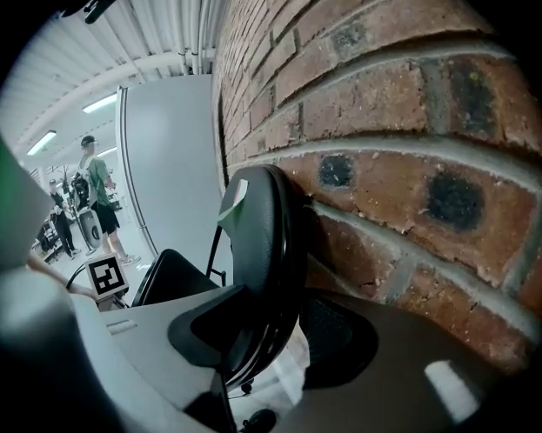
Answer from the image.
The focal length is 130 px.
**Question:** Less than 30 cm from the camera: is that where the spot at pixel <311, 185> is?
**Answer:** Yes

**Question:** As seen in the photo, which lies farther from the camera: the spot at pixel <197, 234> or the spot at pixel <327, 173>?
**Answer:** The spot at pixel <197, 234>

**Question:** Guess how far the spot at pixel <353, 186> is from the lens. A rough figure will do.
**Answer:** 9 cm

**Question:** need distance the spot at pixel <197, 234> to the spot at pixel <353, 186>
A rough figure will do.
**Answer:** 85 cm

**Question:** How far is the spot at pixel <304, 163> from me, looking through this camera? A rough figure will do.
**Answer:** 14 cm

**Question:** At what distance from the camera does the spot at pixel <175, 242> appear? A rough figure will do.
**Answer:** 70 cm

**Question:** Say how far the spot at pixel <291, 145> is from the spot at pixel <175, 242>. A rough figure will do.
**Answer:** 86 cm

